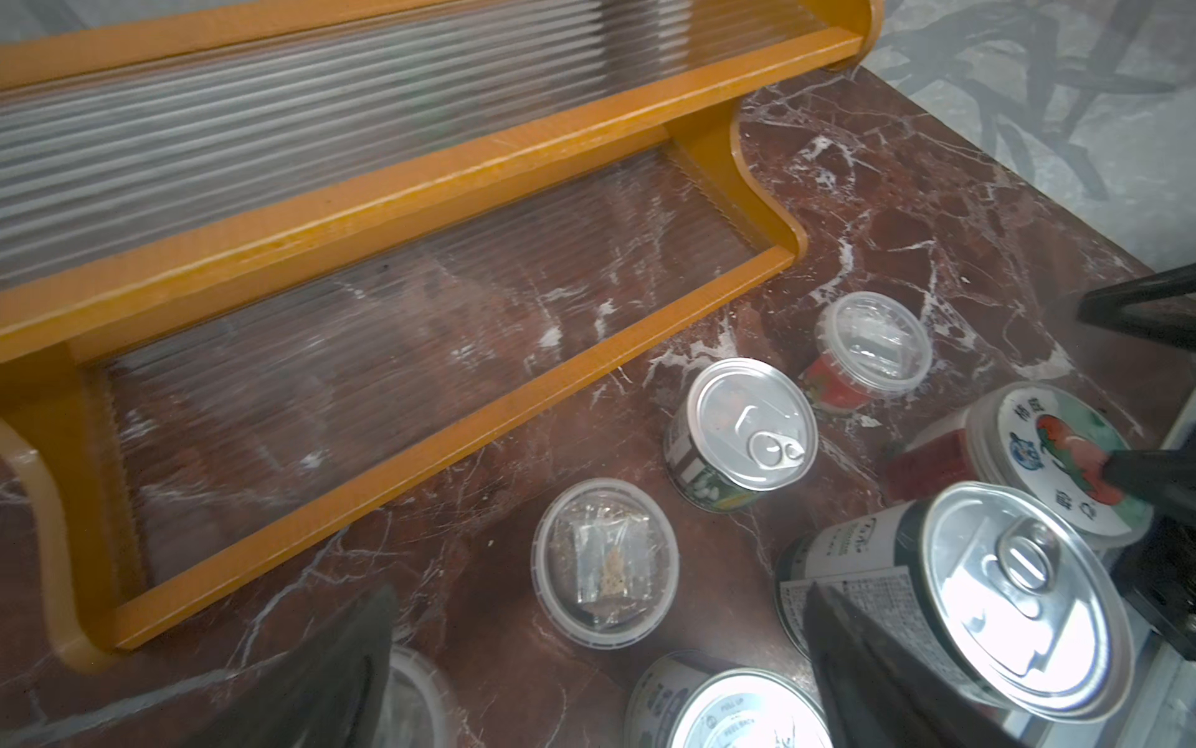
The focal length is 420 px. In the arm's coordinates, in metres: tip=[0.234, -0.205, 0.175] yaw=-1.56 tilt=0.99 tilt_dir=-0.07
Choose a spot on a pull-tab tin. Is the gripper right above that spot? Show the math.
Pull-tab tin: at (745, 428)
Going straight down, the gripper lands at: (569, 617)
Error right in the picture ≈ 0.100 m
Error up in the picture ≈ 0.089 m
Picture right, in the arm's axes = (cos(yaw), sin(yaw)) = (cos(-1.56), sin(-1.56)) = (0.011, -1.000)
Picture up, in the arm's axes = (-sin(yaw), cos(yaw)) = (1.000, 0.011)
Move = error right × picture right + error up × picture up = 0.100 × (0.011, -1.000) + 0.089 × (1.000, 0.011) = (0.090, -0.099) m
Goal = tip + move = (0.234, -0.205) + (0.090, -0.099) = (0.324, -0.304) m
Distance to move = √(0.090² + (-0.099)²) = 0.134 m
Lined up (within 0.02 m)? 0.134 ≥ 0.02, so no
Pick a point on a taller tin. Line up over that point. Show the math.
Taller tin: at (1010, 603)
Going straight down, the gripper lands at: (569, 617)
Error right in the picture ≈ 0.161 m
Error up in the picture ≈ 0.002 m
Picture right, in the arm's axes = (cos(yaw), sin(yaw)) = (cos(-1.56), sin(-1.56)) = (0.011, -1.000)
Picture up, in the arm's axes = (-sin(yaw), cos(yaw)) = (1.000, 0.011)
Move = error right × picture right + error up × picture up = 0.161 × (0.011, -1.000) + 0.002 × (1.000, 0.011) = (0.004, -0.161) m
Goal = tip + move = (0.234, -0.205) + (0.004, -0.161) = (0.238, -0.366) m
Distance to move = √(0.004² + (-0.161)²) = 0.161 m
Lined up before the move (within 0.02 m)? 0.161 ≥ 0.02, so no
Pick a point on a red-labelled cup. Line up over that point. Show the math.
Red-labelled cup: at (870, 350)
Going straight down, the gripper lands at: (569, 617)
Error right in the picture ≈ 0.194 m
Error up in the picture ≈ 0.142 m
Picture right, in the arm's axes = (cos(yaw), sin(yaw)) = (cos(-1.56), sin(-1.56)) = (0.011, -1.000)
Picture up, in the arm's axes = (-sin(yaw), cos(yaw)) = (1.000, 0.011)
Move = error right × picture right + error up × picture up = 0.194 × (0.011, -1.000) + 0.142 × (1.000, 0.011) = (0.144, -0.192) m
Goal = tip + move = (0.234, -0.205) + (0.144, -0.192) = (0.378, -0.397) m
Distance to move = √(0.144² + (-0.192)²) = 0.240 m
Lined up before the move (within 0.02 m)? 0.240 ≥ 0.02, so no
